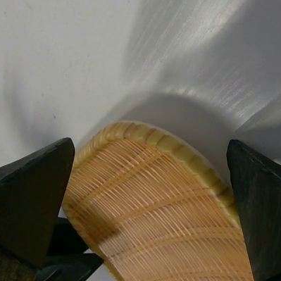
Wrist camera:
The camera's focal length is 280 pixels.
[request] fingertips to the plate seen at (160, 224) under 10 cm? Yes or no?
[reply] yes
